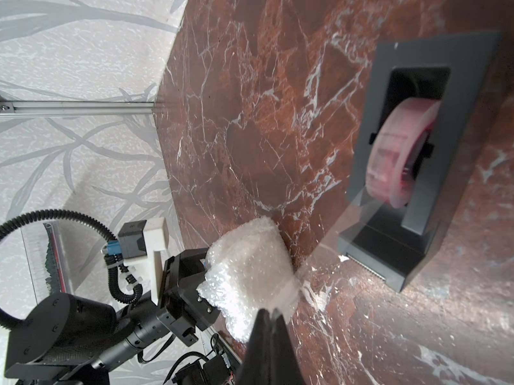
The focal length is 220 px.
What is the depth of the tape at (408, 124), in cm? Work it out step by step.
Actual span ≈ 2.0 cm
Edges: (375, 140), (418, 154)
Span in pixels = sqrt((418 - 375)^2 + (154 - 140)^2) = 45 px
Distance from the camera = focal length * actual span / span in pixels = 220 * 2.0 / 45 = 9.8 cm
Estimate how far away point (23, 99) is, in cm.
60.2
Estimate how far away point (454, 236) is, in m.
0.140
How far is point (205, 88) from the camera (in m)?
0.386
